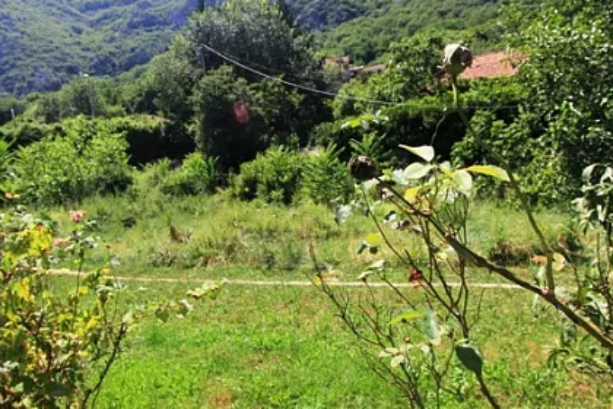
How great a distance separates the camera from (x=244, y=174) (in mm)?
13034

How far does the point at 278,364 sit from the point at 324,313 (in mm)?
1253

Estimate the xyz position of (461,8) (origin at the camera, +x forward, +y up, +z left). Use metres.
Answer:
(57.31, 23.27, -18.18)

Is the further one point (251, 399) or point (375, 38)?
point (375, 38)

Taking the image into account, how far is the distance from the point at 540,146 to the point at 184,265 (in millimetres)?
5613

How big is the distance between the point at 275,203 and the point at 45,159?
8.18 metres

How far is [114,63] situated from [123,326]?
8261 cm

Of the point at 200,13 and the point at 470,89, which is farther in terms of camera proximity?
the point at 200,13

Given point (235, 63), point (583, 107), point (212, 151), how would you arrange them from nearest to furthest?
1. point (583, 107)
2. point (212, 151)
3. point (235, 63)

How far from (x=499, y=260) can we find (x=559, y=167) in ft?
4.57

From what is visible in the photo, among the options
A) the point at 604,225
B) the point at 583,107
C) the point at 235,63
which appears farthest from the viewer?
the point at 235,63

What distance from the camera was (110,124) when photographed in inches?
802

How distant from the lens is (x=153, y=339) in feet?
15.1

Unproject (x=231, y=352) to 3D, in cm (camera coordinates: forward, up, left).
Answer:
(424, -133, 69)

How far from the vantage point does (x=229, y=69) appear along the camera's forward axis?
18.7 m

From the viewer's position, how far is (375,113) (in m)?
1.07

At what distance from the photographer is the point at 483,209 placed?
8851 mm

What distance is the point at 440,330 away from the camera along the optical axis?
843 mm

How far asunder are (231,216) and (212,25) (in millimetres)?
19470

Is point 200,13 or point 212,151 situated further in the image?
point 200,13

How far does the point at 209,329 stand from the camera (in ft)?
15.9

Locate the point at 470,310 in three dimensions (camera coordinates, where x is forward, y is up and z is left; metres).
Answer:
(4.86, -1.05, -1.61)

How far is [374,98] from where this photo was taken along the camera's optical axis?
17.8m
